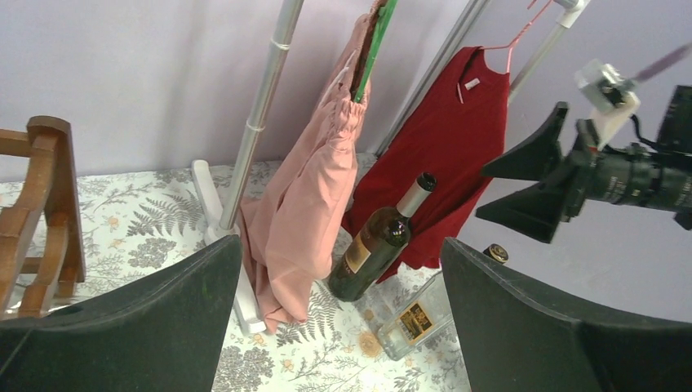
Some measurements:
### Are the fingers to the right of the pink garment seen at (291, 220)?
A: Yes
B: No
A

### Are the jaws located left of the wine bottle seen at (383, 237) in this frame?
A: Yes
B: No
A

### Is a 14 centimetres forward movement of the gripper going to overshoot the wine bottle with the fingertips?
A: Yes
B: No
B

